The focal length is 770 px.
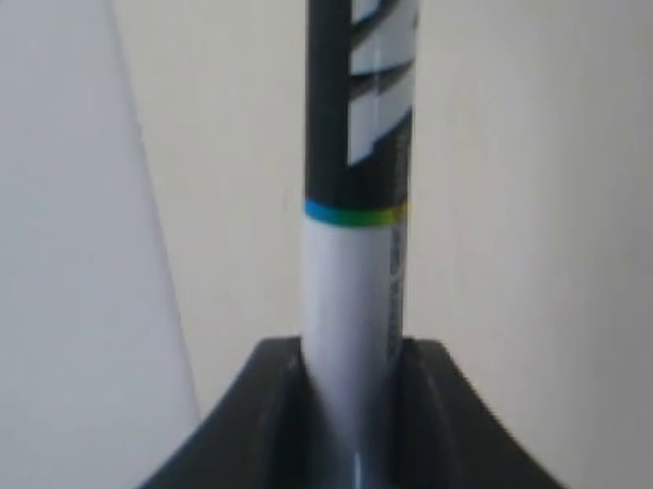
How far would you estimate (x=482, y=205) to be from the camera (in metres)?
0.156

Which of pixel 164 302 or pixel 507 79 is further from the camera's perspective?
pixel 164 302

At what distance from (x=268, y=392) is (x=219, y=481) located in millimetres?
19

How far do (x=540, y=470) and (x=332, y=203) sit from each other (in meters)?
0.038

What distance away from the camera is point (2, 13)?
0.239 m

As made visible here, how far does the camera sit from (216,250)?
0.253 meters

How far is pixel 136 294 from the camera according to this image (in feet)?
0.900

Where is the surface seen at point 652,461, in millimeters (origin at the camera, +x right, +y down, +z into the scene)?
(57, 38, 138)

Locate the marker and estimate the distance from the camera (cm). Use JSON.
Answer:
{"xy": [357, 162], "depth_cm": 9.2}

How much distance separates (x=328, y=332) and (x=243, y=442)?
0.020m

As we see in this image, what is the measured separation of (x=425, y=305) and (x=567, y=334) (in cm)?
3.9

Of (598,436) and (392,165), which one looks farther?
(598,436)

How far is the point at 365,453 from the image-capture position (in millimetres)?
107

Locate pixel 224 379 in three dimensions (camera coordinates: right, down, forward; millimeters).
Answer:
(-35, 46, 270)

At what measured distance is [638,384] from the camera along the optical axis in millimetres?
136

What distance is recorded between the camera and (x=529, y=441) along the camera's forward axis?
0.161m

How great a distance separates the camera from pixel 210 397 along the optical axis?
281 mm
